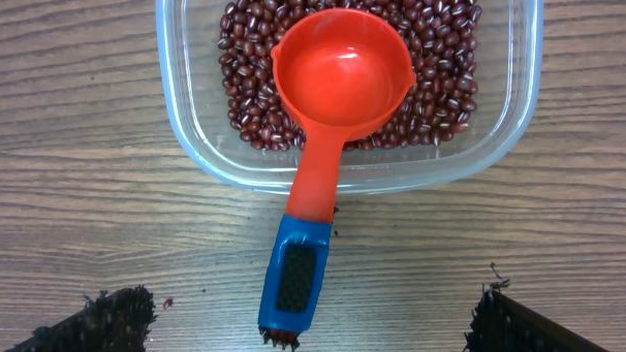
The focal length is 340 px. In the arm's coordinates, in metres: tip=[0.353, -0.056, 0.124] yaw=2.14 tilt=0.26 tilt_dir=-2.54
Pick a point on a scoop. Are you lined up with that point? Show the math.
Scoop: at (342, 66)
Going straight down, the gripper lands at: (316, 252)
Error right in the image ≈ 0.012 m
Error up in the image ≈ 0.081 m
Image right, in the arm's axes = (cos(yaw), sin(yaw)) = (cos(2.14), sin(2.14)) = (-0.539, 0.842)
Image up, in the arm's axes = (-sin(yaw), cos(yaw)) = (-0.842, -0.539)
Move = error right × image right + error up × image up = 0.012 × (-0.539, 0.842) + 0.081 × (-0.842, -0.539) = (-0.075, -0.034) m
Goal = tip + move = (0.353, -0.056) + (-0.075, -0.034) = (0.278, -0.090) m
Length of the move = √((-0.075)² + (-0.034)²) = 0.082 m
Lined up (within 0.02 m)? 0.082 ≥ 0.02, so no
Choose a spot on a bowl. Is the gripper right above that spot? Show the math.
Bowl: at (378, 170)
Going straight down, the gripper lands at: (316, 252)
Error right in the image ≈ 0.027 m
Error up in the image ≈ 0.031 m
Image right, in the arm's axes = (cos(yaw), sin(yaw)) = (cos(2.14), sin(2.14)) = (-0.539, 0.842)
Image up, in the arm's axes = (-sin(yaw), cos(yaw)) = (-0.842, -0.539)
Move = error right × image right + error up × image up = 0.027 × (-0.539, 0.842) + 0.031 × (-0.842, -0.539) = (-0.041, 0.006) m
Goal = tip + move = (0.353, -0.056) + (-0.041, 0.006) = (0.312, -0.050) m
Length of the move = √((-0.041)² + 0.006²) = 0.041 m
Lined up (within 0.02 m)? 0.041 ≥ 0.02, so no
